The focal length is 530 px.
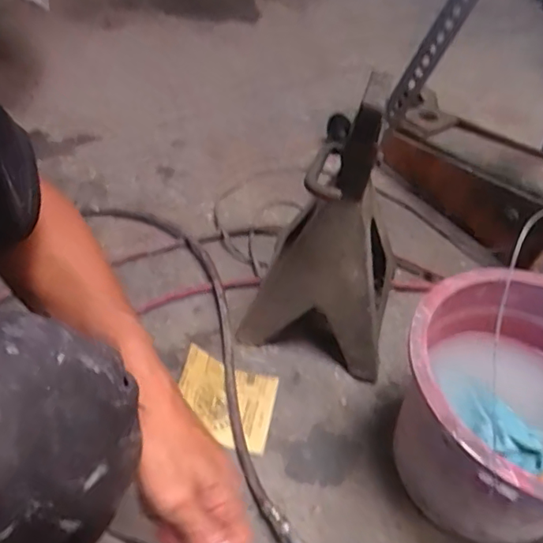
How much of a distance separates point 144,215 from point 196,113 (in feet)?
1.510

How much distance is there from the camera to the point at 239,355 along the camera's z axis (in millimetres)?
794

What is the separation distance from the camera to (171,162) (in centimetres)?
117.6

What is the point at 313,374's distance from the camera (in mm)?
781

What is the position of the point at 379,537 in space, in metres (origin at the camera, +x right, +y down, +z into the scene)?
(0.128, 0.315, 0.627)

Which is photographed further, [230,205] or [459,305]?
[230,205]

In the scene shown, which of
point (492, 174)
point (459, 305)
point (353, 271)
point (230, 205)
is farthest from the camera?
point (230, 205)

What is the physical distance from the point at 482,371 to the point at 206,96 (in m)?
1.026

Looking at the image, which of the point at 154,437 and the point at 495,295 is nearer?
the point at 154,437

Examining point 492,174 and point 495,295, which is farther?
point 492,174

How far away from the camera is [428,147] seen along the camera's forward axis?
104.6 cm

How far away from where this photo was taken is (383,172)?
1153 millimetres

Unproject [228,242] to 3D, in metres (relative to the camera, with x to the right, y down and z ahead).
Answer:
(-0.077, -0.052, 0.954)

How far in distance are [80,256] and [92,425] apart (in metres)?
0.180

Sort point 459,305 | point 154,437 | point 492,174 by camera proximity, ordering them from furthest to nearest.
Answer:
point 492,174 → point 459,305 → point 154,437

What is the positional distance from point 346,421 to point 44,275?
474mm

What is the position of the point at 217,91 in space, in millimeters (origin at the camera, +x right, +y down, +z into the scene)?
(-143, -477, 1400)

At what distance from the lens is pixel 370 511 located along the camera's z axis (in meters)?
0.647

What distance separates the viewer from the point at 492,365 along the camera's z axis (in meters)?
0.676

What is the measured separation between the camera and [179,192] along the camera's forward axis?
1.044 metres

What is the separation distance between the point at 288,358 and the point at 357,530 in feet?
0.845

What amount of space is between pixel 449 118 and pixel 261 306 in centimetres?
64.3

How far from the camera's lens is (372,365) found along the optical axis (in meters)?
0.767
